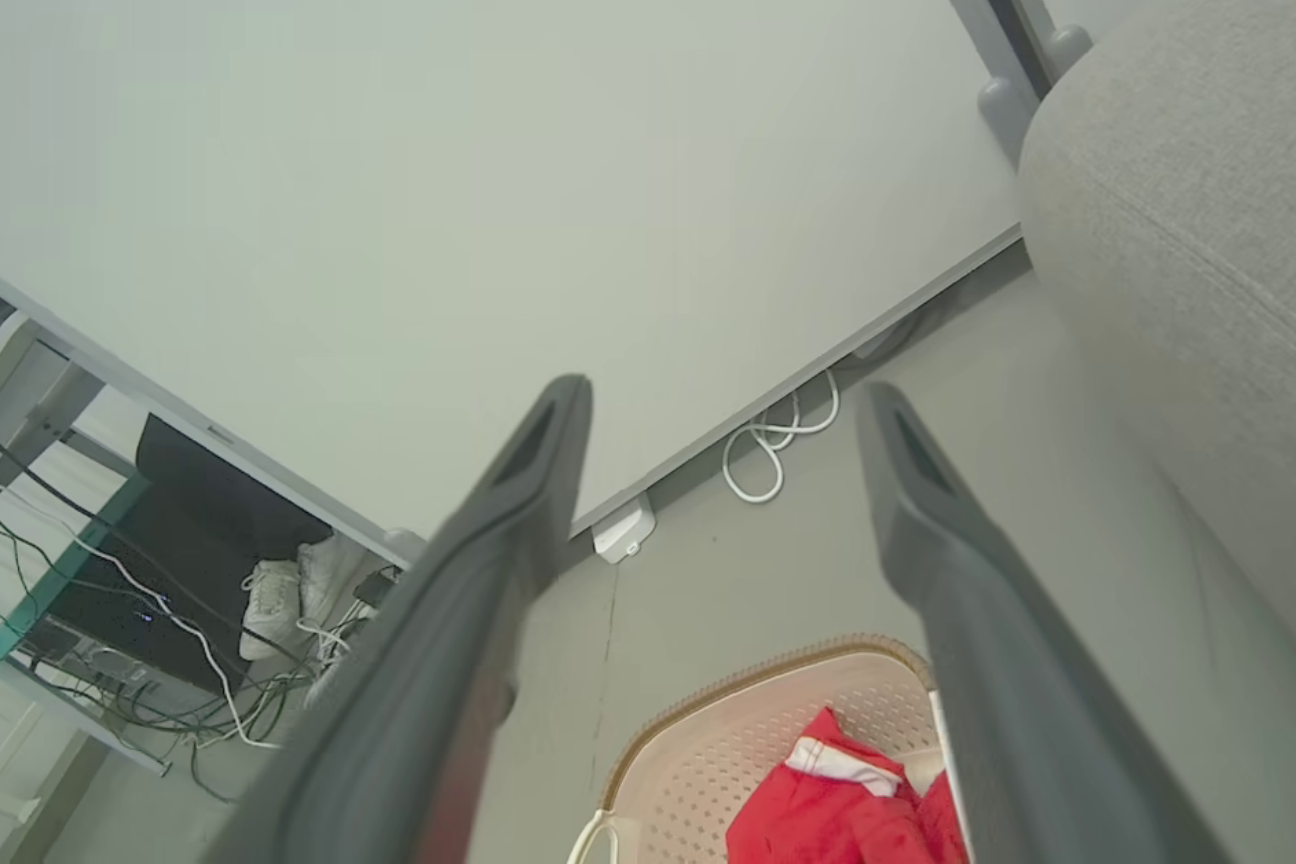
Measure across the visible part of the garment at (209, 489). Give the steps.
Physical size ~ 41.0 cm
Edge pixels: (138, 445), (298, 546)
Apparent size = sqrt((298 - 138)**2 + (546 - 445)**2) = 189 px
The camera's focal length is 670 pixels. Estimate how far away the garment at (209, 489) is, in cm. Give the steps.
Distance from the camera = focal length * physical size / apparent size = 670 * 41.0 / 189 = 145.3 cm
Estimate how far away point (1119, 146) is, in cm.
32.7
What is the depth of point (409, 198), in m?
0.69
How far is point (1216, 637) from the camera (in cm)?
45.9
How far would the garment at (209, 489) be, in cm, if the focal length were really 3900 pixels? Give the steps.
Distance from the camera = focal length * physical size / apparent size = 3900 * 41.0 / 189 = 846.0 cm
